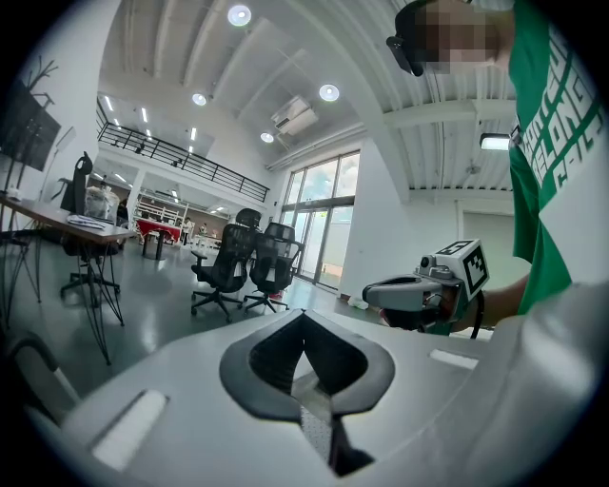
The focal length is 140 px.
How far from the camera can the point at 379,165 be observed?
10.539ft

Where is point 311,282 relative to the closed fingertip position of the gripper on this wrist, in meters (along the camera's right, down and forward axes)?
(0.272, 1.269, 4.175)

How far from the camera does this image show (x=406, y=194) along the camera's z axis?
242.2 centimetres

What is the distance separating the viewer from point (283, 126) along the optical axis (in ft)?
13.34

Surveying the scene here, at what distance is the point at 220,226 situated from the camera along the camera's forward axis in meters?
6.65

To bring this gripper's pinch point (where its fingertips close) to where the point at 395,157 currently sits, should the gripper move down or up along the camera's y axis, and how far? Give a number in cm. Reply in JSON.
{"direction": "up", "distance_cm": 120.6}

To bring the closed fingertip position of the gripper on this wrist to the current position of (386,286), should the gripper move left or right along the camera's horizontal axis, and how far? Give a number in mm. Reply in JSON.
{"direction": "right", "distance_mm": 118}

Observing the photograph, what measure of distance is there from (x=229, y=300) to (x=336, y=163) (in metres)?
5.11

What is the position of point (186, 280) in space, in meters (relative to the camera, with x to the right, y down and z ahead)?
(-1.834, 0.651, 1.855)

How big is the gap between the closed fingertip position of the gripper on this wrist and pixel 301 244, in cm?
143.1

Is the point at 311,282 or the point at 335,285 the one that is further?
the point at 311,282

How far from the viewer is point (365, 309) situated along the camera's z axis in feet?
8.67

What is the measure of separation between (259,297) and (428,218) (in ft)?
10.90

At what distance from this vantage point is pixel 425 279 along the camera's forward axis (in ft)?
0.60

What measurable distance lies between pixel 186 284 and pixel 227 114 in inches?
265.54

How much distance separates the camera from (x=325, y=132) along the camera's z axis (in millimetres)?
4372

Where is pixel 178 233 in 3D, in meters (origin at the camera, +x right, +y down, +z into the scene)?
(-2.672, -0.118, 2.530)

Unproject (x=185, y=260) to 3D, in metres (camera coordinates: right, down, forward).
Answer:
(-2.911, 0.528, 2.966)

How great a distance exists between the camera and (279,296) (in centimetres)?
241.3

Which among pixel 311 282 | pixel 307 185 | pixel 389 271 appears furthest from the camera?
pixel 307 185

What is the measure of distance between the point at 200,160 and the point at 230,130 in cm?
179.4

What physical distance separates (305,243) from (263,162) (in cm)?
459.0

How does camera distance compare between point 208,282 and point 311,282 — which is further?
point 311,282

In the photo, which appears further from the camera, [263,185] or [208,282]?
[263,185]

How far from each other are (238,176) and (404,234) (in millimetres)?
6255

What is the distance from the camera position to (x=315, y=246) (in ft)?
14.99

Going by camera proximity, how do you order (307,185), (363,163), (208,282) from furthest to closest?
(307,185)
(363,163)
(208,282)
